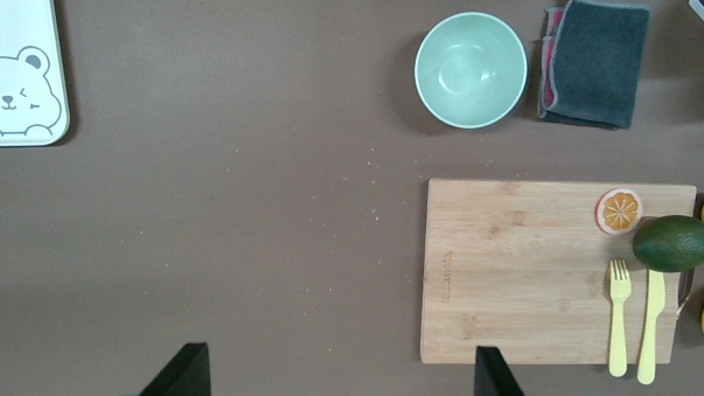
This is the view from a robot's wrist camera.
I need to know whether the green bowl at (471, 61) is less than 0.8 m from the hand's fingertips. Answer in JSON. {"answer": true}
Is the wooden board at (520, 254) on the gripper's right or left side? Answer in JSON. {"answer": "right"}
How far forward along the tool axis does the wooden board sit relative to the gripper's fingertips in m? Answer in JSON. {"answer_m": 0.387}
